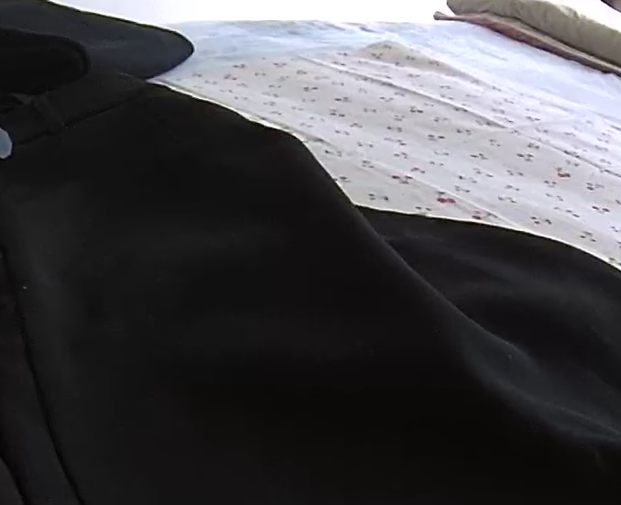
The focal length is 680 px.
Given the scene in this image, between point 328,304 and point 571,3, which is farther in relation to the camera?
point 571,3

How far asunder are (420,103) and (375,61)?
19.0 cm

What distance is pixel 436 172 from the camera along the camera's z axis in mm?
488

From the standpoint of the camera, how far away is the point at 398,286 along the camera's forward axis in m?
0.253

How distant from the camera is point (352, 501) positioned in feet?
0.613

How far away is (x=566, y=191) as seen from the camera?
1.617 feet

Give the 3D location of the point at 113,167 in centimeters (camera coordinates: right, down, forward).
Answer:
(-10.5, -4.9, 35.9)

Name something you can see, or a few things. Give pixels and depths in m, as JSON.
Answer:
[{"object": "cherry-print bed sheet", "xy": [586, 156], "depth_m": 0.576}]

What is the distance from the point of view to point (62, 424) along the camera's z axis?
0.652 feet

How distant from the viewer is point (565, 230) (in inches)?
16.39

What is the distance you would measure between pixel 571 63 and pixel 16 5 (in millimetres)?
927

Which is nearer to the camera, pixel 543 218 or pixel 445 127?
pixel 543 218

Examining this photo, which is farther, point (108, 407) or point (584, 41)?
point (584, 41)

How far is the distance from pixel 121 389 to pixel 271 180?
141 mm

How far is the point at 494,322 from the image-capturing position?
10.50 inches

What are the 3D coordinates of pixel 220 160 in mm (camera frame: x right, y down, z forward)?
(-45, -47, 346)

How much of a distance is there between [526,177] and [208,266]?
0.318 m

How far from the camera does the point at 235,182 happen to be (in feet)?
1.083
